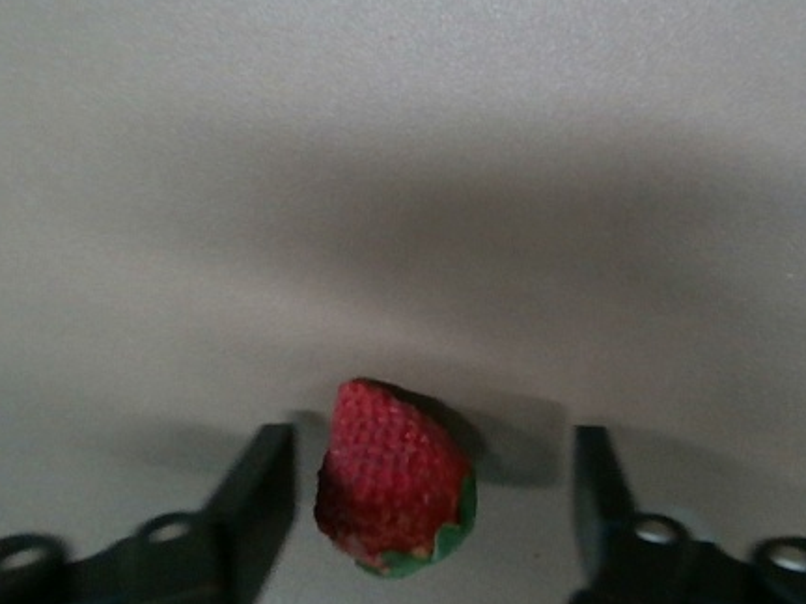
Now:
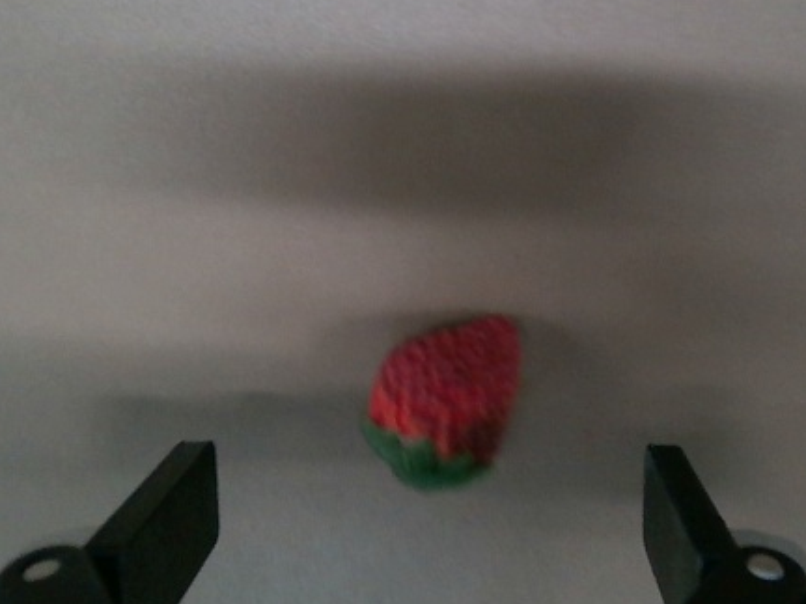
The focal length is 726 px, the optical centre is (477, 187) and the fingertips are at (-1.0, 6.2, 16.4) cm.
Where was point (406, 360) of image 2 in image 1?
[352, 447]
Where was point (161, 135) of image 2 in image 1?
[155, 169]
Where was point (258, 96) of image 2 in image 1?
[255, 146]
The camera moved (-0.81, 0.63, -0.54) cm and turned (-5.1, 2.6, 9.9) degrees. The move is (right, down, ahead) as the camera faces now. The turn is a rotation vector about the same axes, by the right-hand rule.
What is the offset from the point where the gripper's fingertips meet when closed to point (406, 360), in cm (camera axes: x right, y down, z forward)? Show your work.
Match in image 1: (352, 447)
Lens distortion: small
Without the rotation = (352, 447) rotated by (5.1, -2.6, -9.9) degrees = (362, 398)
Shift in x = 362 − 406 = -44 px
Pixels from centre = 362 − 477 = -115 px
Depth = (focal length × move right − pixels from centre × move ahead) / shift = (726 × (-0.81) − (-115) × (-0.54)) / (-44) = (-588.06 − 62.1) / (-44) = -650.16 / (-44) = 14.8 cm
Right of the camera = (x − centre x) × depth / focal length = (406 − 477) × 14.8 / 726 = -1.4 cm
Down from the camera = (y − centre y) × depth / focal length = (360 − 187) × 14.8 / 726 = 3.5 cm
Offset = (right, down, depth) − fingertips = (-1.4, 3.5, 14.8) − (-1.0, 6.2, 16.4) = (-0.4, -2.7, -1.6) cm
Between the fingers? no
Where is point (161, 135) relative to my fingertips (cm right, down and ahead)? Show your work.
Match in image 1: (155, 169)
Lens distortion: small
Without the rotation = (155, 169) rotated by (5.1, -2.6, -9.9) degrees = (110, 163)
Shift in x = 110 − 161 = -51 px
Pixels from centre = 110 − 477 = -367 px
Depth = (focal length × move right − pixels from centre × move ahead) / shift = (726 × (-0.81) − (-367) × (-0.54)) / (-51) = (-588.06 − 198.18) / (-51) = -786.24 / (-51) = 15.4 cm
Right of the camera = (x − centre x) × depth / focal length = (161 − 477) × 15.4 / 726 = -6.7 cm
Down from the camera = (y − centre y) × depth / focal length = (135 − 187) × 15.4 / 726 = -1.1 cm
Offset = (right, down, depth) − fingertips = (-6.7, -1.1, 15.4) − (-1.0, 6.2, 16.4) = (-5.7, -7.3, -1.0) cm
Between the fingers? no
